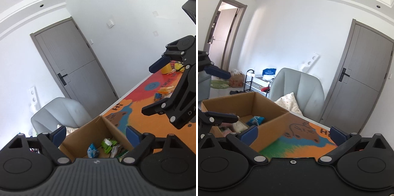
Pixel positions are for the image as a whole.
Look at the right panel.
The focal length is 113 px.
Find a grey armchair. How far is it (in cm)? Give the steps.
Pixel: (299, 85)
Endpoints: (273, 80), (323, 103)
Apparent size = sqrt((323 - 273)^2 + (103 - 80)^2) = 55 px
Real size: about 46.2 cm
Depth = focal length * real size / apparent size = 113 * 46.2 / 55 = 94.9 cm
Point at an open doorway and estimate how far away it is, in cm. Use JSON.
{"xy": [220, 37], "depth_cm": 220.6}
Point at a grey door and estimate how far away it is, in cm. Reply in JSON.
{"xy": [361, 84], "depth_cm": 163.7}
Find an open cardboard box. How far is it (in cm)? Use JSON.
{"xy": [272, 131], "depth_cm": 27.1}
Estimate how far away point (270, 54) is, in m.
2.15
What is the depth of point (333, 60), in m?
1.73
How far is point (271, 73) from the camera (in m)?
2.13
